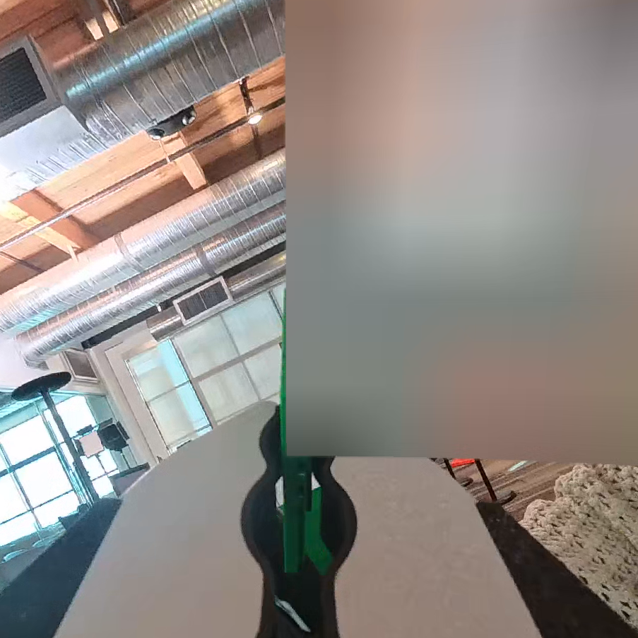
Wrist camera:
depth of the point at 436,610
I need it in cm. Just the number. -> 7.0
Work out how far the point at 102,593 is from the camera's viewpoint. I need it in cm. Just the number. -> 7.0
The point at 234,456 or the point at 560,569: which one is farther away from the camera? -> point at 234,456
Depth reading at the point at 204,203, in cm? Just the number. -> 512.0
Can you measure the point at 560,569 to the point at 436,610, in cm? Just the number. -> 2.1
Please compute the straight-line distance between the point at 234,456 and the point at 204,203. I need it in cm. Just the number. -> 518.8
